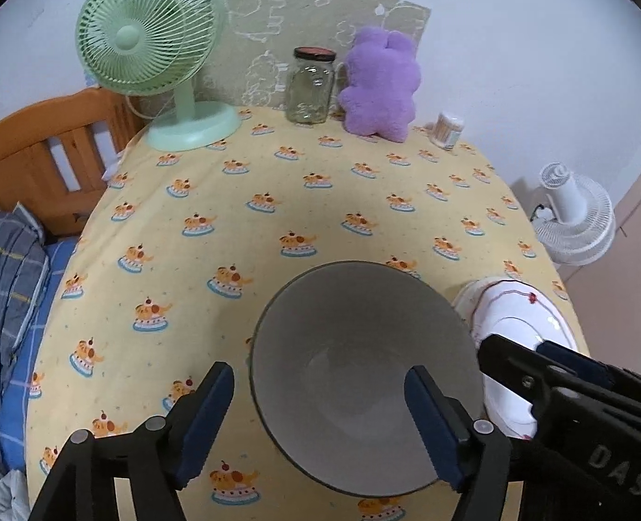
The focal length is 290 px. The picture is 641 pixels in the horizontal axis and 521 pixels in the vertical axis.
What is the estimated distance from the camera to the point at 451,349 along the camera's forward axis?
5.82 inches

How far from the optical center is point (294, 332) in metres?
0.142

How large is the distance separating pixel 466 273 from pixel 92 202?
864mm

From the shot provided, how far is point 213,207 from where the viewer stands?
319 mm

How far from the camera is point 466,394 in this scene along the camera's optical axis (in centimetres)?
12.9

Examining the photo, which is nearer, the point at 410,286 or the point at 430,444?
the point at 430,444

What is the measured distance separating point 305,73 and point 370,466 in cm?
50.1

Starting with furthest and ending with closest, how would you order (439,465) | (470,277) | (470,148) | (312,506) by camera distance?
(470,148)
(470,277)
(312,506)
(439,465)

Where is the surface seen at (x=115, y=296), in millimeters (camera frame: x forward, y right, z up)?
(230, -204, -30)

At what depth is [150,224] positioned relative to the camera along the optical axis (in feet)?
0.955

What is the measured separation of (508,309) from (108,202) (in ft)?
1.638

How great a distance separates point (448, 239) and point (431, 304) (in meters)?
0.218

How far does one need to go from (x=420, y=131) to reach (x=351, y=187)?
0.311m

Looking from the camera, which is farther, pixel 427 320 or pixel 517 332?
pixel 517 332

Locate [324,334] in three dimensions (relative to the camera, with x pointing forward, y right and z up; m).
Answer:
(0.156, 0.002, -0.042)

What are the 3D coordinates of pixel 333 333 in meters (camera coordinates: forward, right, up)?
(0.159, 0.007, -0.041)

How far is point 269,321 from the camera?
13.2 cm

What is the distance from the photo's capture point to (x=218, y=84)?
46.9cm

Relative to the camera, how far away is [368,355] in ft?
0.527

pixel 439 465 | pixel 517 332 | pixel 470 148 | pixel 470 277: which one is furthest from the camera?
pixel 470 148

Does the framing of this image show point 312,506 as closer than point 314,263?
Yes

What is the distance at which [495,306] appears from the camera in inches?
9.32

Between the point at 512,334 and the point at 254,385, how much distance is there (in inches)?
10.37
